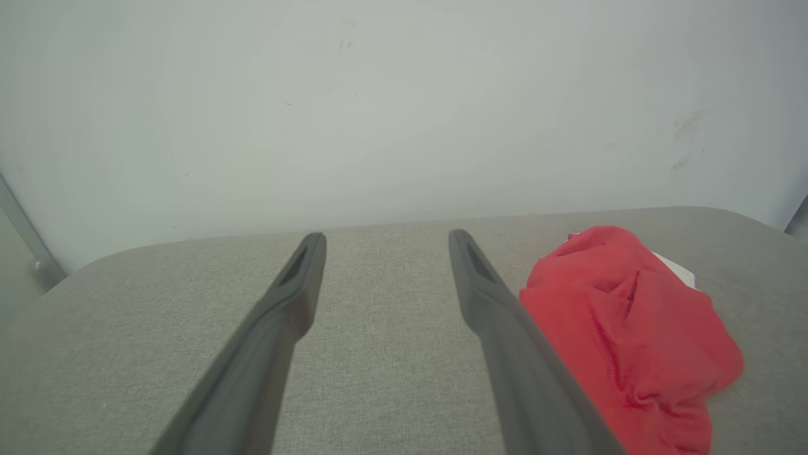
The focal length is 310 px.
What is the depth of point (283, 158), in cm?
57.7
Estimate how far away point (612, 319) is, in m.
0.208
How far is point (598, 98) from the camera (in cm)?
59.7
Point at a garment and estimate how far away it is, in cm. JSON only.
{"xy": [632, 327], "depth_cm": 20.1}
